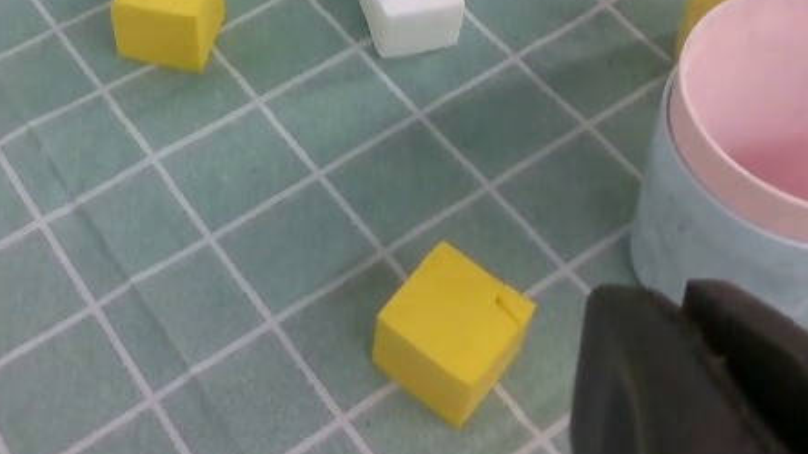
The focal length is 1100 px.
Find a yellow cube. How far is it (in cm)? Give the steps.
Location: (454, 329)
Edge pixels: (405, 390), (493, 277)
Apparent size = √((493 − 405)² + (390 − 277)²) = 143 px
Real size ≈ 4.7 cm
Distance from the camera = focal length × real size ÷ apparent size = 1100 × 4.7 ÷ 143 = 36.2 cm
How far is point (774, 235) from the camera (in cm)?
30.0
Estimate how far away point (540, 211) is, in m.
0.406
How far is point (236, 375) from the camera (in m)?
0.371
